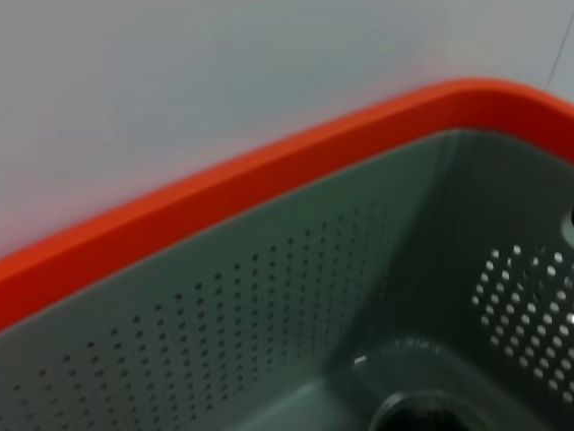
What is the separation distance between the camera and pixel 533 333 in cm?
35.5

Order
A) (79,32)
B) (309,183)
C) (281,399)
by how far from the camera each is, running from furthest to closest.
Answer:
1. (281,399)
2. (309,183)
3. (79,32)

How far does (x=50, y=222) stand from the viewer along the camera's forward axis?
0.723 ft

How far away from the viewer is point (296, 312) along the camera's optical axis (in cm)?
33.5

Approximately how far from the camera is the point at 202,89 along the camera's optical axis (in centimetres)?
22.6

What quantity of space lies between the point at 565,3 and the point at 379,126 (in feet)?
0.48

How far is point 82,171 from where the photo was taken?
21.6cm

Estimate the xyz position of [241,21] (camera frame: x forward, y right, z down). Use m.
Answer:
(0.219, -0.016, -0.068)

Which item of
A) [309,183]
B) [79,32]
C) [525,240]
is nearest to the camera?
[79,32]

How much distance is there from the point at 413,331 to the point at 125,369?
21.7 centimetres

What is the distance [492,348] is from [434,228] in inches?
3.62

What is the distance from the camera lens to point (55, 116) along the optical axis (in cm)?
19.8

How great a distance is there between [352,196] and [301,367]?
131 millimetres

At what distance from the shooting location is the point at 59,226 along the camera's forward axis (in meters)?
0.22

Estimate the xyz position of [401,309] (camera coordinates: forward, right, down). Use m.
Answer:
(0.402, 0.075, 0.061)

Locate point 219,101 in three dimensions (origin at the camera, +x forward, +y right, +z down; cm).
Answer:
(23.4, -2.5, -4.3)

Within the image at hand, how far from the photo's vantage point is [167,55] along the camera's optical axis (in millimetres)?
209

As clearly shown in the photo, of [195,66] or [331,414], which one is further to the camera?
[331,414]

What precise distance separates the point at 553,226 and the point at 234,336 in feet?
0.56

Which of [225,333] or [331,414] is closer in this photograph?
[225,333]

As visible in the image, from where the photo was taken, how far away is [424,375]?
406 mm

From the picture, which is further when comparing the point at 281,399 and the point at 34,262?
the point at 281,399

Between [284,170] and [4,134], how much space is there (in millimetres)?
110
